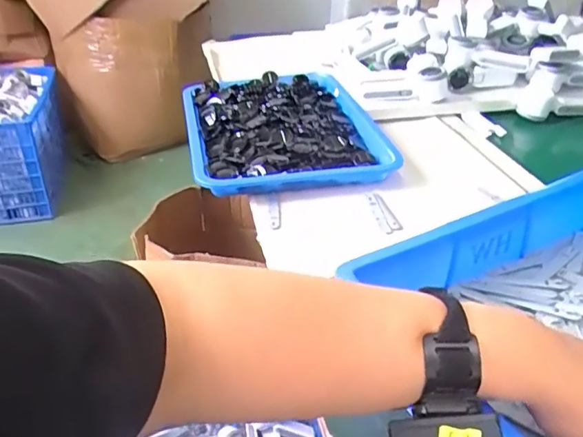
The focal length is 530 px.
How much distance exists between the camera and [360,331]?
331 mm

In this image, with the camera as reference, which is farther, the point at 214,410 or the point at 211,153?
the point at 211,153

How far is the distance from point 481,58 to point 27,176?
1.554 m

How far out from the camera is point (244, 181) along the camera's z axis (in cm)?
77.0

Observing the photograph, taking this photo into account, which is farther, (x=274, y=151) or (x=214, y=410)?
(x=274, y=151)

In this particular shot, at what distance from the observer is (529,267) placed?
62.4 centimetres

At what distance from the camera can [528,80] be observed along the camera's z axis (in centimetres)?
107.6

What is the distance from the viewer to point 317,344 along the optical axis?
321mm

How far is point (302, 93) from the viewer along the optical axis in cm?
109.2

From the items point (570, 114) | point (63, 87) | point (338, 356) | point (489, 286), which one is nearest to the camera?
point (338, 356)

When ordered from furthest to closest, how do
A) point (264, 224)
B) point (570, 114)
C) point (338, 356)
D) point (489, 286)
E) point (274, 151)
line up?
point (570, 114)
point (274, 151)
point (264, 224)
point (489, 286)
point (338, 356)

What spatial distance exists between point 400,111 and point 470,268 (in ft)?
1.718

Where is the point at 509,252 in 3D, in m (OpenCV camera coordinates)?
(0.257, 0.040, 0.623)

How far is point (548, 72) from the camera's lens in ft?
3.450

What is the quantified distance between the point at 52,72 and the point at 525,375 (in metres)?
2.359

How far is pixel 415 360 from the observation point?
0.337m

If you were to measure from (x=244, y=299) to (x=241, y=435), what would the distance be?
99.9 cm

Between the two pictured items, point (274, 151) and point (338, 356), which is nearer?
point (338, 356)

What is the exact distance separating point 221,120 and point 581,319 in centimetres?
67.1

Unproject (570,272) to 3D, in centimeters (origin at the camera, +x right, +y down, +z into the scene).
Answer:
(31.7, 6.2, 60.2)

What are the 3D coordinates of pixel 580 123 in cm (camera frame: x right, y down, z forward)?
(60.3, -19.8, 110.4)

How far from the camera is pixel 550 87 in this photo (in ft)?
3.494

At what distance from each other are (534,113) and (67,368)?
1.041 meters
